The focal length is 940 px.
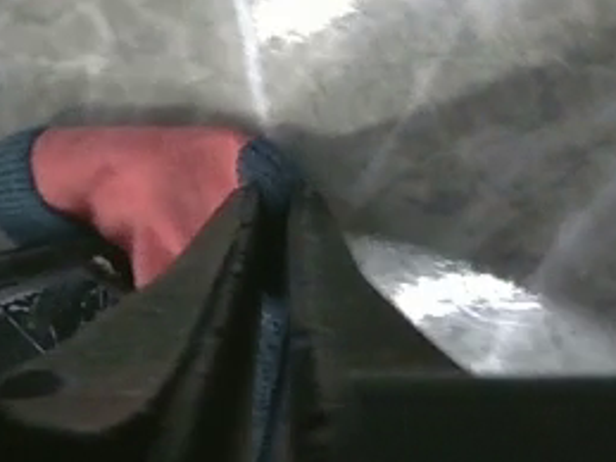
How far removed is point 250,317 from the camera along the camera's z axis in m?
0.131

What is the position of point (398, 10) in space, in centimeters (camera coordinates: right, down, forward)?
(1.3, -3.2, 13.1)

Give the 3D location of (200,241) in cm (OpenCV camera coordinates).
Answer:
(-1.4, 0.1, 12.3)

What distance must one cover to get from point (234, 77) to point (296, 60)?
13 mm

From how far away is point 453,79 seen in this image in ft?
0.431

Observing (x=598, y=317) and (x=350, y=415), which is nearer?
(x=350, y=415)

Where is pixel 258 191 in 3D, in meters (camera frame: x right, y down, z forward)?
(-0.008, -0.006, 0.147)

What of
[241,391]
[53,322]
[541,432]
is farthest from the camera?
[53,322]

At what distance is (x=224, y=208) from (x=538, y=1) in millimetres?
53

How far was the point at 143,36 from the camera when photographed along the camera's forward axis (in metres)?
0.159

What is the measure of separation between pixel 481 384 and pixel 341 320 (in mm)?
60

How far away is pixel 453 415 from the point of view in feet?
0.112

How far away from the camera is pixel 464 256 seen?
14.4 cm

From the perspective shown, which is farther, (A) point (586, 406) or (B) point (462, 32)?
(B) point (462, 32)

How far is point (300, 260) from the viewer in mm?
114

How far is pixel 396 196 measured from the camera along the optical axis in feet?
0.479

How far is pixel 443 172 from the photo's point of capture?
0.139 m

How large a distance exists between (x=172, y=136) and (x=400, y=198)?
44 mm

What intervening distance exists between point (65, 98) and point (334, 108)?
0.197 feet

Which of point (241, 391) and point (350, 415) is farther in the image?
point (241, 391)

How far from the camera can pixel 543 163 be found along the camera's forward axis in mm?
130

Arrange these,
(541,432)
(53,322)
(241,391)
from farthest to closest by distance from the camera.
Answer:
(53,322) > (241,391) > (541,432)
